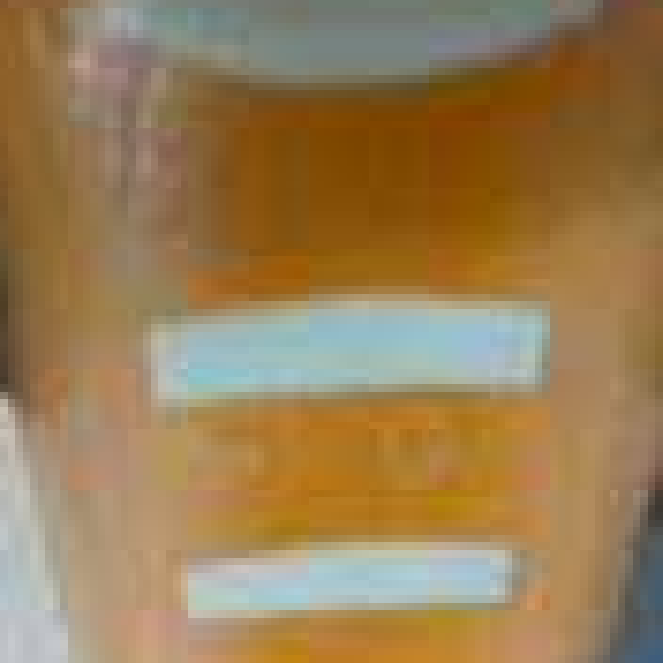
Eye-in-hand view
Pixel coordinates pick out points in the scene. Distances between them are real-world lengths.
What distance is there between the spot at <18, 629> and the spot at <18, 485>?
=> ~1.2 inches.
Need depth of the spot at <18, 485> from the camera.
=> ~5.9 inches.
What's the depth of the spot at <18, 629> in this frame?
=> ~6.7 inches.
Let me check the distance from the spot at <3, 470> to the spot at <18, 614>.
=> ~1.1 inches.
So how far away from us is the spot at <3, 470> in this picture?
=> ~5.8 inches.
